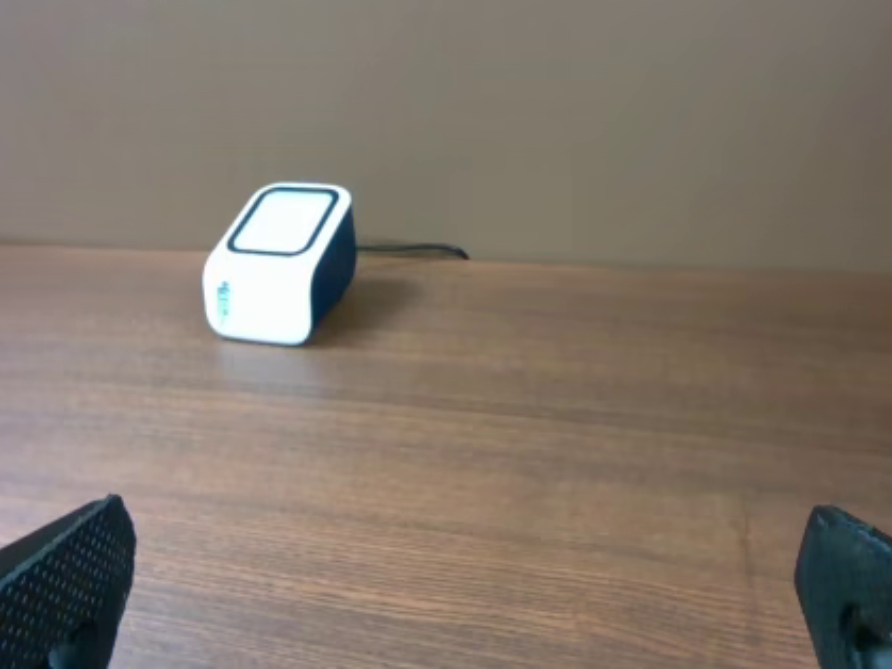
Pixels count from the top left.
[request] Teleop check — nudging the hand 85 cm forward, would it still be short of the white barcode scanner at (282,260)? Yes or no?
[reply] no
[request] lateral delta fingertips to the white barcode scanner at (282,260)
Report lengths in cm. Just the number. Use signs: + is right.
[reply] -13.6
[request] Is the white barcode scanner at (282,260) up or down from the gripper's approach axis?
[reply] down
